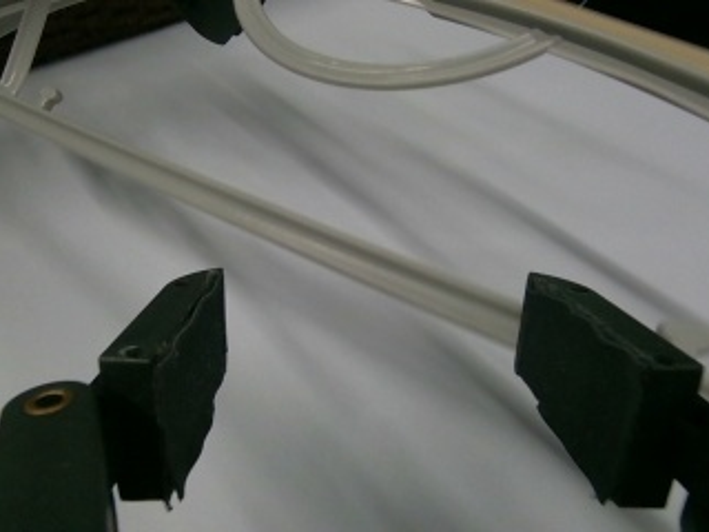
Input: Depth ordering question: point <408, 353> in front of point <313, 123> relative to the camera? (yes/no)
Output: Yes.
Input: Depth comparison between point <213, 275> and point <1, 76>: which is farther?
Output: Point <1, 76>.
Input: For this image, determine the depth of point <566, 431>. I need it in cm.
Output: 9.0 cm.
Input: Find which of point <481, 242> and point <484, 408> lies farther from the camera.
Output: Point <481, 242>.
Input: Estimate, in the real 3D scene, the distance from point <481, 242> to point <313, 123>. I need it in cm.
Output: 13.5 cm.
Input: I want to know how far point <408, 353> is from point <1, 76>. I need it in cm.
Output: 34.1 cm.
